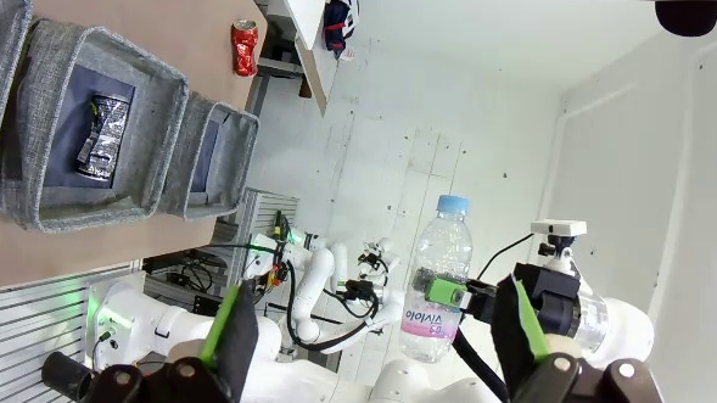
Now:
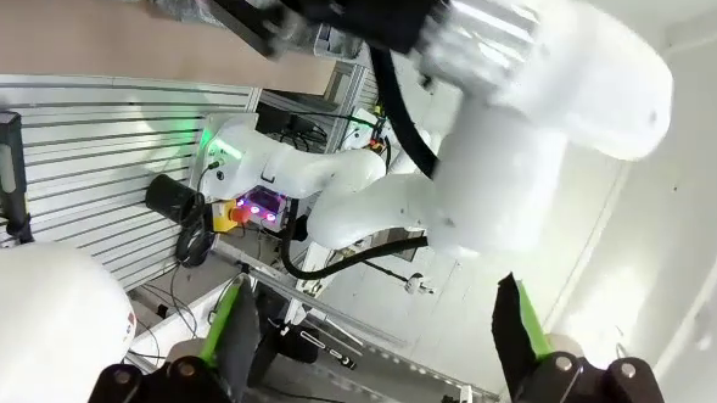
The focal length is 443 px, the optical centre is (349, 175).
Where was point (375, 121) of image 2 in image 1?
[275, 245]
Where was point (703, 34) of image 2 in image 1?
[596, 95]
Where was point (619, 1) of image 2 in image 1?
[508, 78]
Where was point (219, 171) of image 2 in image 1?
[112, 340]
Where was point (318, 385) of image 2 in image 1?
out of view
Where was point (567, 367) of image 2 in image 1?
on the gripper
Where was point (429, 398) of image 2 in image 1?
out of view
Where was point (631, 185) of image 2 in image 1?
hidden
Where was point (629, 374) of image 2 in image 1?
on the gripper
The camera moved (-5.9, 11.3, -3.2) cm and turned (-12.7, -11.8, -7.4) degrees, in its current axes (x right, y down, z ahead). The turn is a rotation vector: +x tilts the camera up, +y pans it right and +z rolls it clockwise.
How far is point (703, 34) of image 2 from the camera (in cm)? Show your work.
Same point in image 1: (596, 95)
Lens distortion: too large to triangulate
Depth by eye ~ 235.0 cm
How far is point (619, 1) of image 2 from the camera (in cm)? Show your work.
Same point in image 1: (508, 78)
Lens distortion: too large to triangulate
Depth by eye ~ 312.5 cm
